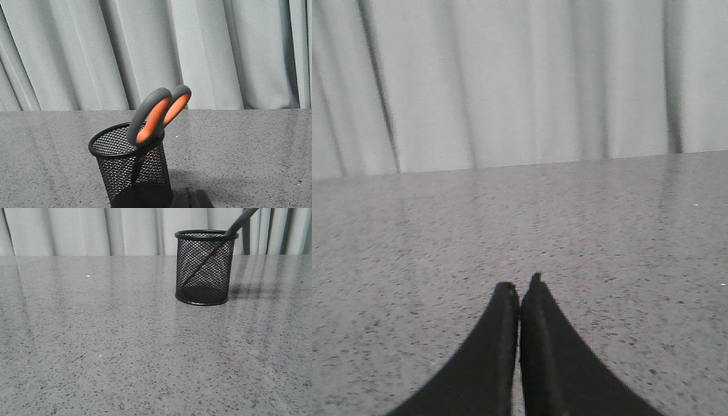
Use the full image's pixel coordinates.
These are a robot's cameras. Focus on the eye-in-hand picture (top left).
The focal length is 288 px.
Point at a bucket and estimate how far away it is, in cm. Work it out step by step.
Position in the image: (132, 173)
Edge pixels: (104, 182), (165, 160)
Size in the image = √((165 − 104)² + (182 − 160)²) = 65 px
Physical size ≈ 7.4 cm
Depth = focal length × physical size ÷ size in the image = 288 × 7.4 ÷ 65 = 32.8 cm
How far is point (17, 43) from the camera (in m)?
0.718
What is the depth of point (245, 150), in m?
0.466
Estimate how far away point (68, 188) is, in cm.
43.4
